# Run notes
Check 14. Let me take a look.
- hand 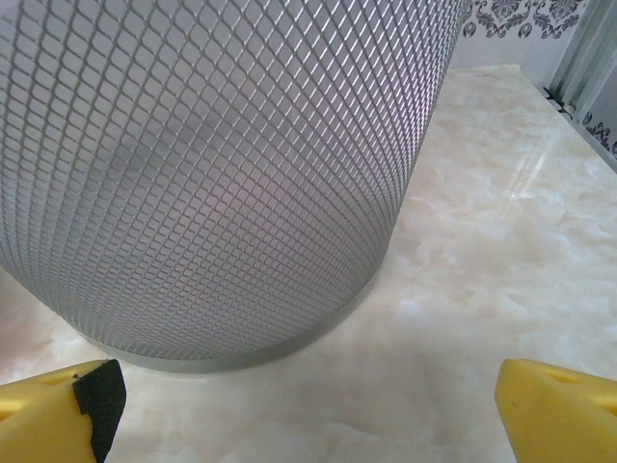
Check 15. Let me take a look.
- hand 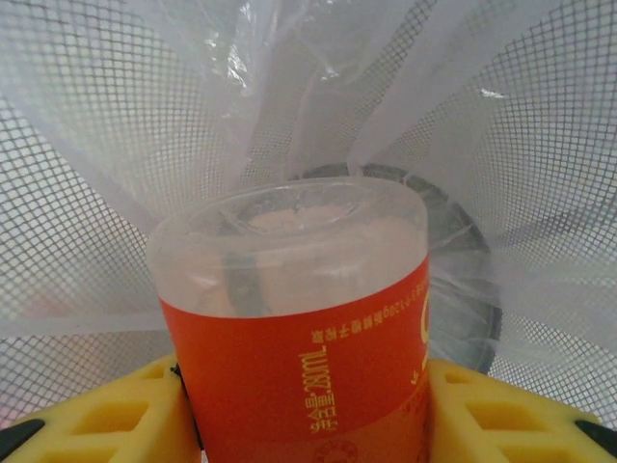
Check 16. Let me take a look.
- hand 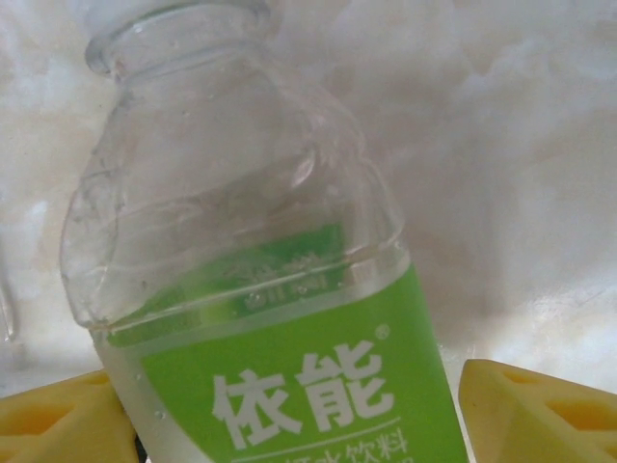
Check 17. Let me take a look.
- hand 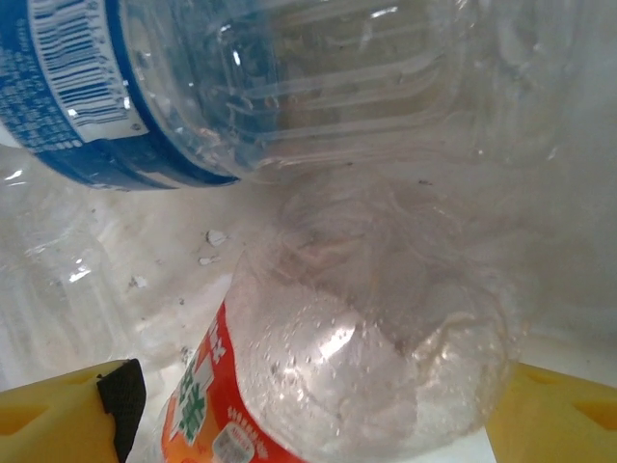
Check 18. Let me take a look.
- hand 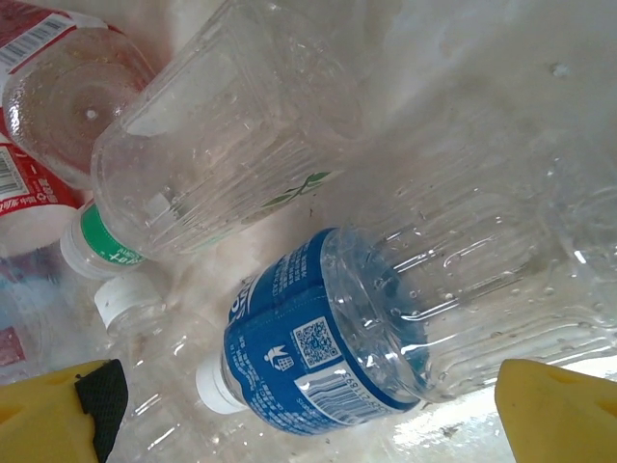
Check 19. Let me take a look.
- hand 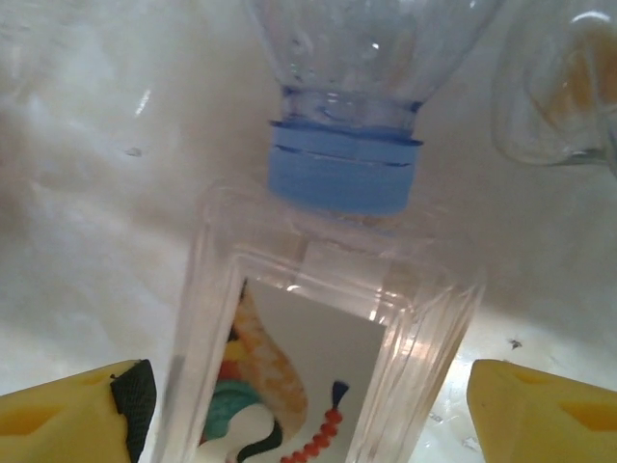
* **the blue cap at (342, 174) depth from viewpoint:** 74 mm
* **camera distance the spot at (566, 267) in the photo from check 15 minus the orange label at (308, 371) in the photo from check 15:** 125 mm
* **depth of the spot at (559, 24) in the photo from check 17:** 90 mm
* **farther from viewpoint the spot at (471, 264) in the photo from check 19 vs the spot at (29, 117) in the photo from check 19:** The spot at (29, 117) in the photo from check 19
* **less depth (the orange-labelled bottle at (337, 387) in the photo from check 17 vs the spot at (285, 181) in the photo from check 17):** The orange-labelled bottle at (337, 387) in the photo from check 17
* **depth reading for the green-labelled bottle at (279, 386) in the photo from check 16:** 54 mm
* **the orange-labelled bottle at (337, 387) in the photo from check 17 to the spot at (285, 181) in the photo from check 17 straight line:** 75 mm
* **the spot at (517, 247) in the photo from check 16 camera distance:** 105 mm
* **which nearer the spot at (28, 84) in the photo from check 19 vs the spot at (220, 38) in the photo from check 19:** The spot at (220, 38) in the photo from check 19
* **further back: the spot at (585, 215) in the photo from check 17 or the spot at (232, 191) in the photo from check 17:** The spot at (232, 191) in the photo from check 17
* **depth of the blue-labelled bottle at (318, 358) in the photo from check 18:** 106 mm
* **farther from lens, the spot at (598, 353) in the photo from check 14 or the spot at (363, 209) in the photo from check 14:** The spot at (598, 353) in the photo from check 14
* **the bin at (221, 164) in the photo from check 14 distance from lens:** 88 mm
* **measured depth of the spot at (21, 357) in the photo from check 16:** 119 mm
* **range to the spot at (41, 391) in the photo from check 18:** 73 mm
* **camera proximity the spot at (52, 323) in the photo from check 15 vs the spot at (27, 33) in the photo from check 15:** The spot at (27, 33) in the photo from check 15
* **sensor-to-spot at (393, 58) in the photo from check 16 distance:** 95 mm
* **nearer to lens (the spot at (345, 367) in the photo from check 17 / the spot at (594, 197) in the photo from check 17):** The spot at (345, 367) in the photo from check 17
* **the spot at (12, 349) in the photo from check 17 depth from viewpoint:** 215 mm
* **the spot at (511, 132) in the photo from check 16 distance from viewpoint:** 98 mm
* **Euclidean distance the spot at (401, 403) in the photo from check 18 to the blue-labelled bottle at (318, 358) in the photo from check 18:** 30 mm
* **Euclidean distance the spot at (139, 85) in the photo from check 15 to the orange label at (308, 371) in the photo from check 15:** 111 mm
